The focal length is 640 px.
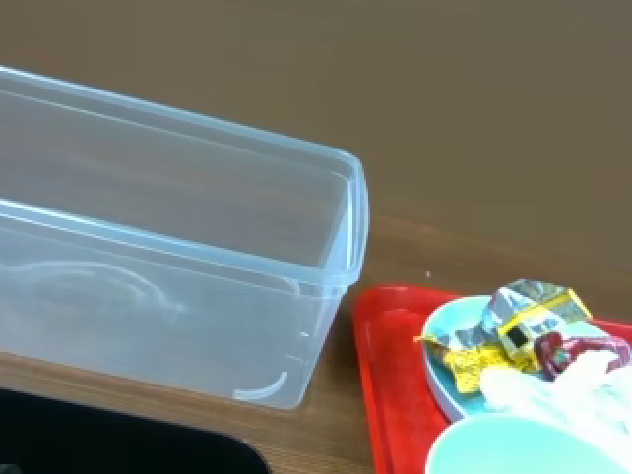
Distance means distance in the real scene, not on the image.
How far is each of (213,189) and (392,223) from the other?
0.212 metres

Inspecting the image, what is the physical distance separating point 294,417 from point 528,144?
14.60 inches

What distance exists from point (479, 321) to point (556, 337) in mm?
67

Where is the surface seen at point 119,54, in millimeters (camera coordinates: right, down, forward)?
(-173, -161, 583)

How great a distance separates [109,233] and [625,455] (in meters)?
0.293

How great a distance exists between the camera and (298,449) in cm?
33.0

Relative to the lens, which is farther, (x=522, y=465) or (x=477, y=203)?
(x=477, y=203)

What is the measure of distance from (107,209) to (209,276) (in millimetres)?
205

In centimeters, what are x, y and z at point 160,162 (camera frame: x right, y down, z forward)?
(-10.9, -5.2, 46.1)

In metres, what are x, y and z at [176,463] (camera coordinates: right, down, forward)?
(-0.060, 0.097, 0.270)

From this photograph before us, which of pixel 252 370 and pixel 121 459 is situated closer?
pixel 121 459

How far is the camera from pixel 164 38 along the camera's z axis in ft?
1.883

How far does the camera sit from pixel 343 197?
0.445m

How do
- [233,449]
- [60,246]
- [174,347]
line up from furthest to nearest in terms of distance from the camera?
[174,347], [60,246], [233,449]

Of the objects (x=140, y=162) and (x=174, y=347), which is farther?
(x=140, y=162)

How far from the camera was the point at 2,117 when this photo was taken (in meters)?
0.454

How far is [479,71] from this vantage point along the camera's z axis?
567 millimetres

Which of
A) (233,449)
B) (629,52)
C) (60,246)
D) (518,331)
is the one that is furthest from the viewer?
(629,52)

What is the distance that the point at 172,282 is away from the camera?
307 millimetres

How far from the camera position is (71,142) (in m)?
0.459

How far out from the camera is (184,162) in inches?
18.10

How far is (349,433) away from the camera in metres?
0.348

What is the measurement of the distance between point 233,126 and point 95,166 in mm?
103
